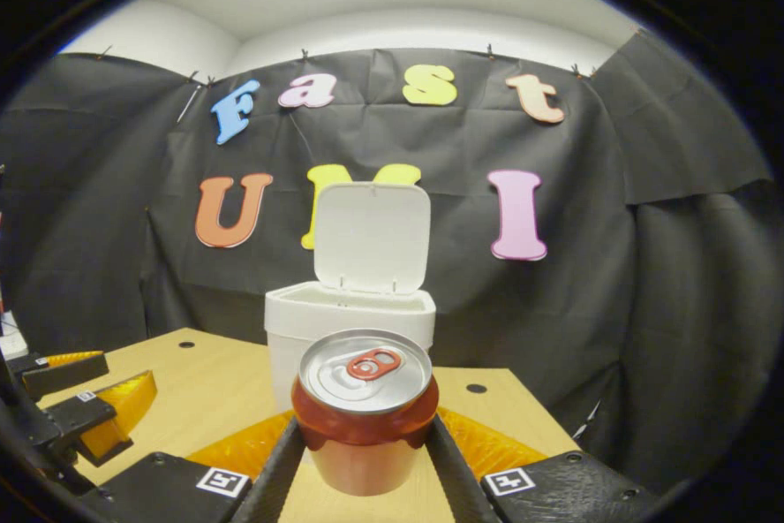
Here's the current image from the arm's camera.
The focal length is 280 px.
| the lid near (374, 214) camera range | 448 mm |
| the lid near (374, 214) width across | 189 mm |
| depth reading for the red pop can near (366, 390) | 105 mm |
